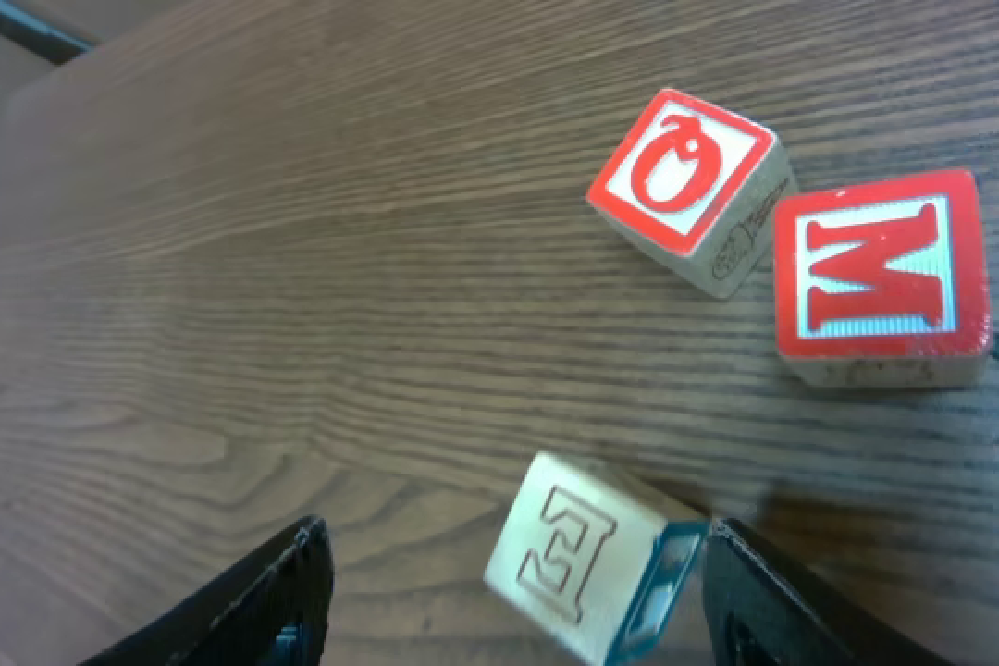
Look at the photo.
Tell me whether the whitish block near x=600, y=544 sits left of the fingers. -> no
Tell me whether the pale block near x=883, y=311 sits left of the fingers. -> no
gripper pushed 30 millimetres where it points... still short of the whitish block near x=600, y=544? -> no
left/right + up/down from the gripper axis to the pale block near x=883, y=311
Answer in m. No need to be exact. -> 0.06 to the right, 0.03 up
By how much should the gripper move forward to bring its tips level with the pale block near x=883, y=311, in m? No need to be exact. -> 0.02
